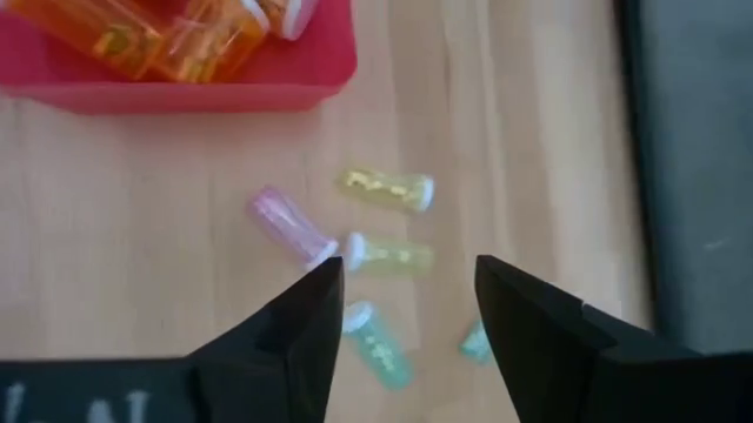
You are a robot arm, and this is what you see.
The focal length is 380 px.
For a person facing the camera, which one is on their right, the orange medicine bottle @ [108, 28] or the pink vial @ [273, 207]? the orange medicine bottle
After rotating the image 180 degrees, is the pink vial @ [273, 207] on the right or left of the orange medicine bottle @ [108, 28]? left
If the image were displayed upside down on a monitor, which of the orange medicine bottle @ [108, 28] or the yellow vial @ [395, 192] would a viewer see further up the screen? the yellow vial
